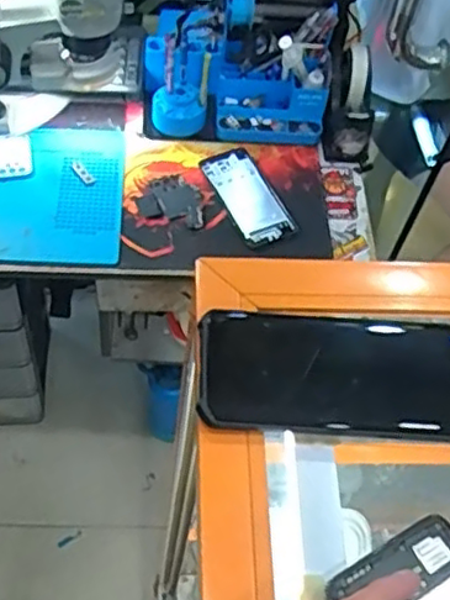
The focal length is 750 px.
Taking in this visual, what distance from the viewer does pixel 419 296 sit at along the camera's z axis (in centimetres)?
47.1

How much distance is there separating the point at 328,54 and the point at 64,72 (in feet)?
1.173

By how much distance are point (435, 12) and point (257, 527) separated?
774mm

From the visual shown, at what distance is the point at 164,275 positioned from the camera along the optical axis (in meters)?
0.960

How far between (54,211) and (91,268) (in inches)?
3.94

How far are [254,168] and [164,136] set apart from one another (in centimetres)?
13.5

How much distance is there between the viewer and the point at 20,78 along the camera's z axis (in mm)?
977

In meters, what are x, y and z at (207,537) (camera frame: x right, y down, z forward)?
(-0.009, 0.116, 0.368)

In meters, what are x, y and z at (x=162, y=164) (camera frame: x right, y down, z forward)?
(-0.087, -0.185, 1.016)

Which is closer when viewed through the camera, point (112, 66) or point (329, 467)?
point (329, 467)

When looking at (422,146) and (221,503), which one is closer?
(221,503)

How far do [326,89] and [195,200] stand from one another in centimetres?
24.0

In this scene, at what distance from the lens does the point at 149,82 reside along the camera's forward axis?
1.065 m

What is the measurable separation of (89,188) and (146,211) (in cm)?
8.6

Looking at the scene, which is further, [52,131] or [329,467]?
[52,131]

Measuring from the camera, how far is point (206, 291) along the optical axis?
445mm

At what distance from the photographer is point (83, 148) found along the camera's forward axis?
1.019 m

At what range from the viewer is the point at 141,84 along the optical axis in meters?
1.063

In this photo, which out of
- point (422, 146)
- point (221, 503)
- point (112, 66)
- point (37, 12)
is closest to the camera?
point (221, 503)

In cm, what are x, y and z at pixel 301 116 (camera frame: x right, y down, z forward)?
(10.5, -25.6, 105.8)

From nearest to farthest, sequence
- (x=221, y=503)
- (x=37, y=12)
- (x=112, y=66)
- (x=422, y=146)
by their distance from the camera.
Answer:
(x=221, y=503)
(x=37, y=12)
(x=112, y=66)
(x=422, y=146)

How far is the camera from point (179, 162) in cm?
102.6

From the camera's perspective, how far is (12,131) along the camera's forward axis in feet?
3.346
